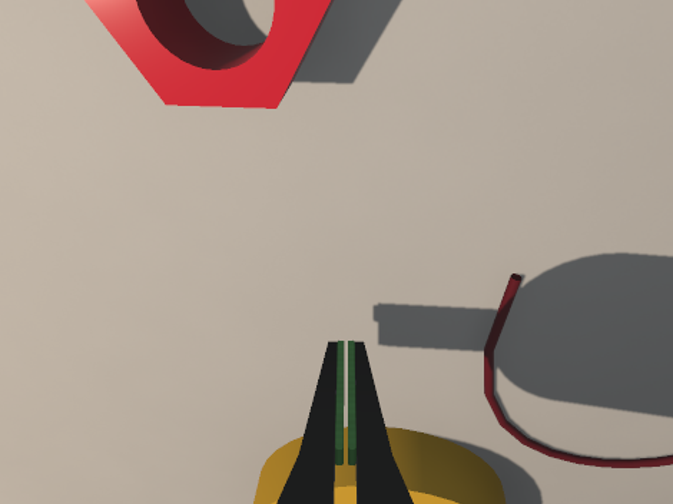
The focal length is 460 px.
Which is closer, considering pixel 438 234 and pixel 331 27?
pixel 331 27

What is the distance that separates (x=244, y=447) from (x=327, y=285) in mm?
103

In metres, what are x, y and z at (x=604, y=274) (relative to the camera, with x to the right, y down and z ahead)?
(0.076, 0.006, 0.129)

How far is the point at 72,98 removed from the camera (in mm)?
114

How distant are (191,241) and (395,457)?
110 millimetres

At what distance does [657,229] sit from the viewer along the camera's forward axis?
0.391ft

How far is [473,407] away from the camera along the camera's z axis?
6.69 inches

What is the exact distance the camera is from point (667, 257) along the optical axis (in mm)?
124

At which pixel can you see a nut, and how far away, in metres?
[199, 55], 0.091 metres

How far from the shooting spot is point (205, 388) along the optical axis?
0.18m

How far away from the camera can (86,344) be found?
17.0 cm

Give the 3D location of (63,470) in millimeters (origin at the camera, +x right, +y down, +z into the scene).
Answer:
(-134, 108, 229)

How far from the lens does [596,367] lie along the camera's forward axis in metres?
0.15

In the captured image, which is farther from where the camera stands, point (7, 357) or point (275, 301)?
point (7, 357)

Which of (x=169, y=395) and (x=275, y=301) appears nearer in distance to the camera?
(x=275, y=301)

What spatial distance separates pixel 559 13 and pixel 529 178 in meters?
0.04

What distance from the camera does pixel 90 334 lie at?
16.6 centimetres

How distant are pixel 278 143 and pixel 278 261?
0.123 feet
